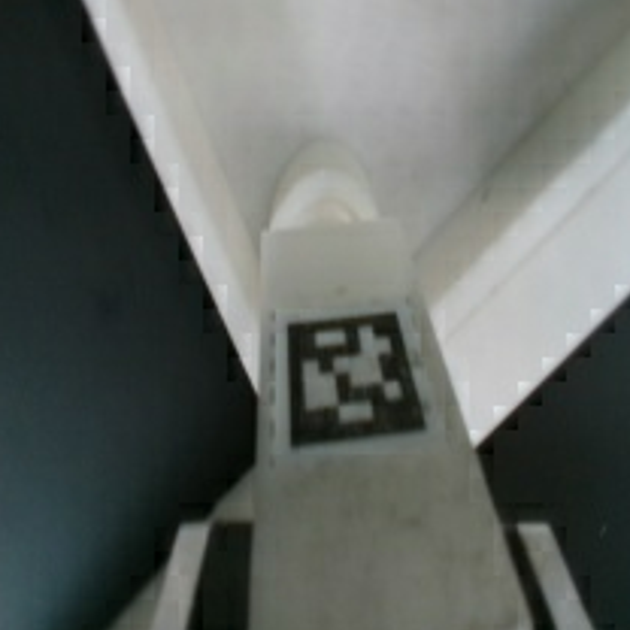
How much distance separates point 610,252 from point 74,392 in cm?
16.1

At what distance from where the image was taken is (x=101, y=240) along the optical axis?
150 mm

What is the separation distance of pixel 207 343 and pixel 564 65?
12.0 cm

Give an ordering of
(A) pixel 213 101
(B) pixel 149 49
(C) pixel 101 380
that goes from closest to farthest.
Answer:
(B) pixel 149 49
(A) pixel 213 101
(C) pixel 101 380

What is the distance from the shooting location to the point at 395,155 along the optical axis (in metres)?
0.14

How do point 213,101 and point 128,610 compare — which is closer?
point 213,101

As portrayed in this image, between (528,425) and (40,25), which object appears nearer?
(40,25)

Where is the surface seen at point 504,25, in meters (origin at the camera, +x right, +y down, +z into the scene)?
(0.054, -0.047, 0.136)

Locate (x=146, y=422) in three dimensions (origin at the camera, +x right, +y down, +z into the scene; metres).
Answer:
(-0.056, 0.020, 0.163)

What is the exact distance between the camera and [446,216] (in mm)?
146

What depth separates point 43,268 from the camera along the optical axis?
0.15m

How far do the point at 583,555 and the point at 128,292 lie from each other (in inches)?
6.68

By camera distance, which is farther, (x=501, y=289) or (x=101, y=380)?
(x=101, y=380)

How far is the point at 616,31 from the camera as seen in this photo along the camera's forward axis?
13.6 centimetres

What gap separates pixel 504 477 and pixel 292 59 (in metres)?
0.11

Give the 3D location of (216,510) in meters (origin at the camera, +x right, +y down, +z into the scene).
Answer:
(-0.034, 0.038, 0.168)

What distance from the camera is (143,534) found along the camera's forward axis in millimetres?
171

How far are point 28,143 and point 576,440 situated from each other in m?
0.19

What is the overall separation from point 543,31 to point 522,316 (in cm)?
4.9

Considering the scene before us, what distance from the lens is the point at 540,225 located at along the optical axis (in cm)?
12.1

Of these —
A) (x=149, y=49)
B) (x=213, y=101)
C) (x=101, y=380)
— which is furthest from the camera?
(x=101, y=380)

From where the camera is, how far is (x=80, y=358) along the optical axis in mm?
157

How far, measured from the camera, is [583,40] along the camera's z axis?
0.14m
